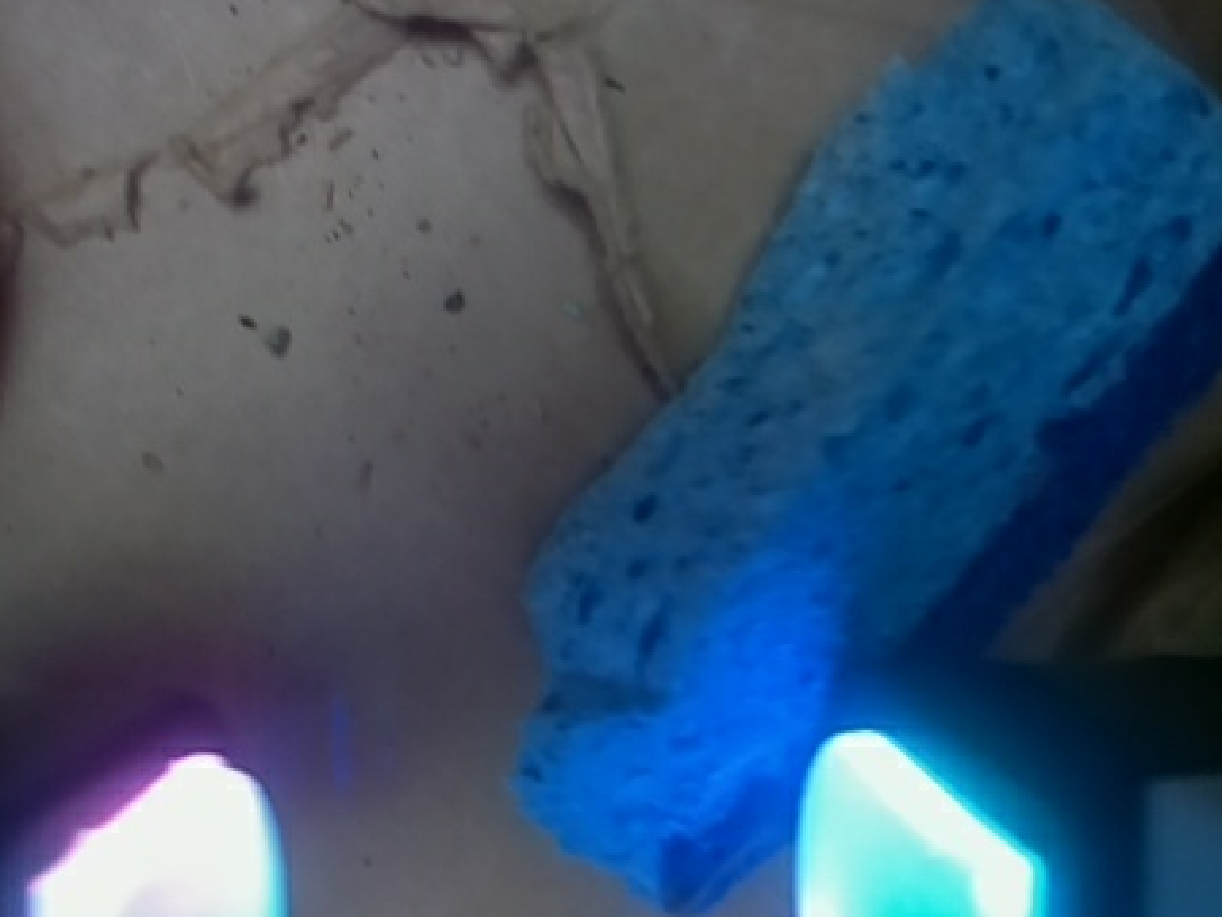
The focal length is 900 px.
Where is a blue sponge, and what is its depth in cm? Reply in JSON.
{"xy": [1023, 258], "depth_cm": 7.3}
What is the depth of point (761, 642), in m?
0.081
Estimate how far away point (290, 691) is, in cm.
8.8
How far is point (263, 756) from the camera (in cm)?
8.8
